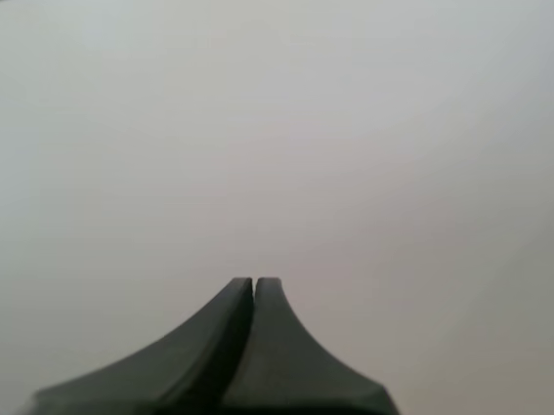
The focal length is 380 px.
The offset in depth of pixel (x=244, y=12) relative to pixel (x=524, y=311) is 82mm.
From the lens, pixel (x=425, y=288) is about 457mm away.
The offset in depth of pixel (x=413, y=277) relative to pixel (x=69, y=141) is -71mm.
